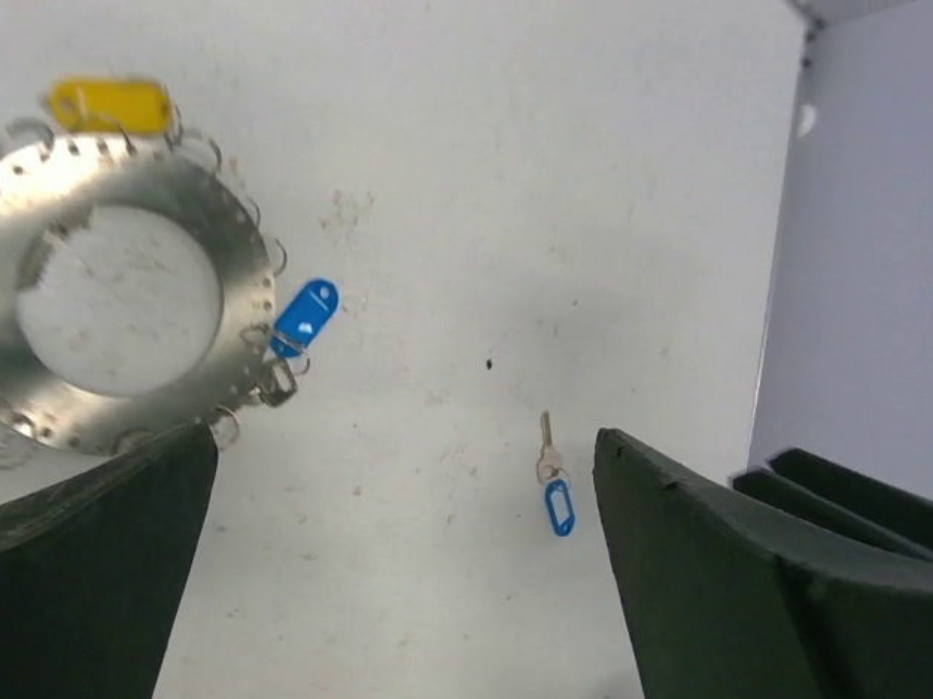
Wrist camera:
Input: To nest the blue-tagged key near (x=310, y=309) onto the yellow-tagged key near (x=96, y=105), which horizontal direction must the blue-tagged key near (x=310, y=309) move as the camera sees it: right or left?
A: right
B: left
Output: B
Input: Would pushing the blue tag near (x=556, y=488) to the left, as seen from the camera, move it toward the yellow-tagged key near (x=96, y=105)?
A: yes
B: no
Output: A
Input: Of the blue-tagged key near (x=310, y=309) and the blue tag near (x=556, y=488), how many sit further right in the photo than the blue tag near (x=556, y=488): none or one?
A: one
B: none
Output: B
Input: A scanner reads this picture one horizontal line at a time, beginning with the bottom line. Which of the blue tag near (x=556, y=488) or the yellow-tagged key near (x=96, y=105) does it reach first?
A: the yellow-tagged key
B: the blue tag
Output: B
